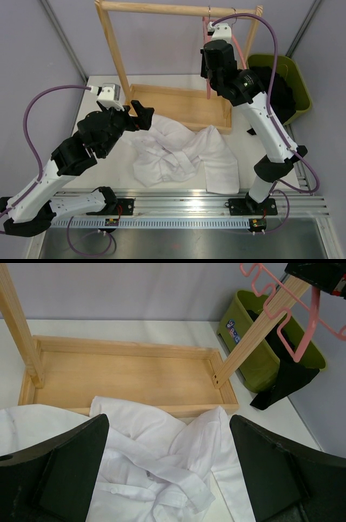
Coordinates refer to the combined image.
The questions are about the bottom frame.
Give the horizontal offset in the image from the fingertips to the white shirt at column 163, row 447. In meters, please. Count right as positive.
-0.027
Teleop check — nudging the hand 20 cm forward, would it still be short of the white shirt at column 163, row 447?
Nope.
